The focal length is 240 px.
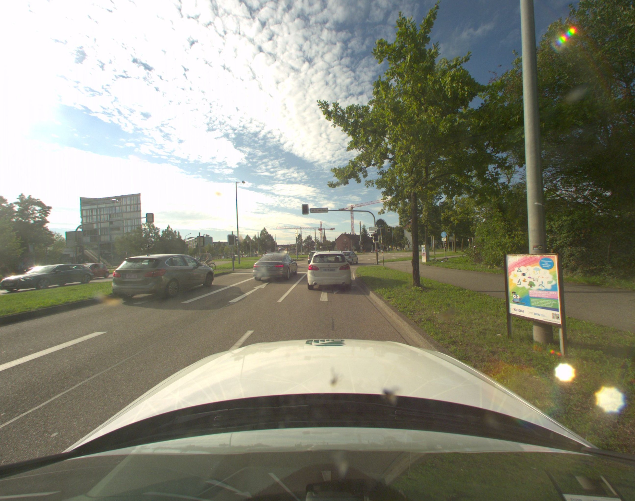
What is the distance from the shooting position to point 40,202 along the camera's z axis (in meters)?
49.7

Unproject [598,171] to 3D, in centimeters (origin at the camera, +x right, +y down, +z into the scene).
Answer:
(833, -229, 714)

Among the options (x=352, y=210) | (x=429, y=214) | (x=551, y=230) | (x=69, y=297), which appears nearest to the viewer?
(x=69, y=297)

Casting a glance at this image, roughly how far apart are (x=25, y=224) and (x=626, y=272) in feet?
263

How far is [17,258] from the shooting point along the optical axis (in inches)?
999

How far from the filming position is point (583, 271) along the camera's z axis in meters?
7.43

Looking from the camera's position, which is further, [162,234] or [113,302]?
[162,234]

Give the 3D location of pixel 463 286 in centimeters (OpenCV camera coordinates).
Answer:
(479, 125, 801)

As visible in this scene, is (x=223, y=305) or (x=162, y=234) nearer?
(x=223, y=305)

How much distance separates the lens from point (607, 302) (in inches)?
197

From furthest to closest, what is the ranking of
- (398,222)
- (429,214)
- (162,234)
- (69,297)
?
(162,234), (398,222), (429,214), (69,297)

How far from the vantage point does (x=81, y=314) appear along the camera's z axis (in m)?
6.37

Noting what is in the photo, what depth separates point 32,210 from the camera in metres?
48.6

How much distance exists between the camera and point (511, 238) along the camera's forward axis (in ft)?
33.0

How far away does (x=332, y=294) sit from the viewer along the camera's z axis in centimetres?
839

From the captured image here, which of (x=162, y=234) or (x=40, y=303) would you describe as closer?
(x=40, y=303)

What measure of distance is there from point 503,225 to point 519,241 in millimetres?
983

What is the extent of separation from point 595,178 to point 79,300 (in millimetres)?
15627

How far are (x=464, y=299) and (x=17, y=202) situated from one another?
2995 inches

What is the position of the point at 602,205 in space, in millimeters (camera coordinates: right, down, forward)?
(8621, -1320, 7313)

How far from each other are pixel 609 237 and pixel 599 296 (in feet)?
8.88

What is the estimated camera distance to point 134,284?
754cm

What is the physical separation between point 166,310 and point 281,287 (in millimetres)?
4440
